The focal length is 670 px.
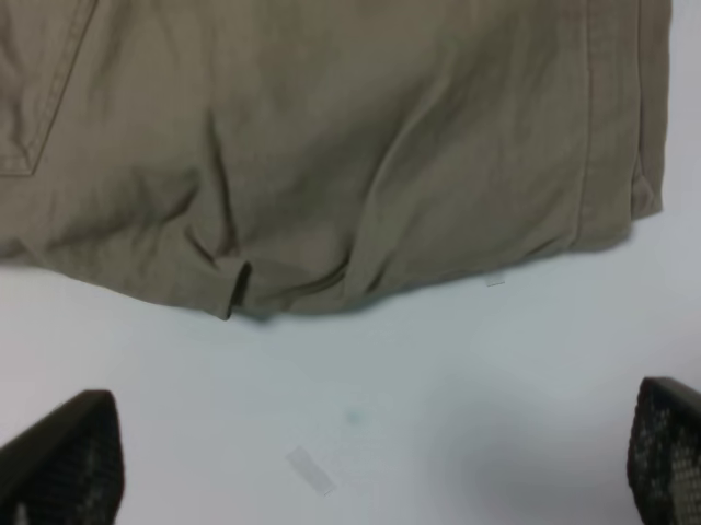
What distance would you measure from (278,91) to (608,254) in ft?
0.556

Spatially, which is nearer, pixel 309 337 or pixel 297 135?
pixel 297 135

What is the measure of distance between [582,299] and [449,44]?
0.451ft

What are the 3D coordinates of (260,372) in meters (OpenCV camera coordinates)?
(-0.047, 0.055, 0.337)

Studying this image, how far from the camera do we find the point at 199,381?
339 millimetres

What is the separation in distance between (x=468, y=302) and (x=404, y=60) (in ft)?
0.394

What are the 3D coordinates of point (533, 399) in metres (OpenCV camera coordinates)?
(0.090, 0.068, 0.335)

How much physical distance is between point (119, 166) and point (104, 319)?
0.091m

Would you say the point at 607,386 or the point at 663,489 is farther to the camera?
the point at 607,386

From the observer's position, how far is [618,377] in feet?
1.085

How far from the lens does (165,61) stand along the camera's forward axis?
0.271 meters

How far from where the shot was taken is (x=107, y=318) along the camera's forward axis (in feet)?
1.089

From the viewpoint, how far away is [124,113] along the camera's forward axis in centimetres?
27.4

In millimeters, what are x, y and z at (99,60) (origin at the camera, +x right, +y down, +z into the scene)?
(-101, -81, 269)

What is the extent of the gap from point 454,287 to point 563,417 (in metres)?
0.087

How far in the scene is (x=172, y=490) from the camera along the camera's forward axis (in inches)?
13.87

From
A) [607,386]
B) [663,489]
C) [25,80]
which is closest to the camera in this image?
[663,489]

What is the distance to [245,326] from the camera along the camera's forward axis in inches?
13.04

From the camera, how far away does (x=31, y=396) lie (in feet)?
1.122

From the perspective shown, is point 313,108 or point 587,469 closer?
point 313,108

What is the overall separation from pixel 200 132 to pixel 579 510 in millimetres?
263

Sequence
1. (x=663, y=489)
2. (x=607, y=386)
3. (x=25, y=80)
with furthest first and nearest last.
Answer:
(x=607, y=386) > (x=25, y=80) > (x=663, y=489)

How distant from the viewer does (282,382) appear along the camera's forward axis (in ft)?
1.108
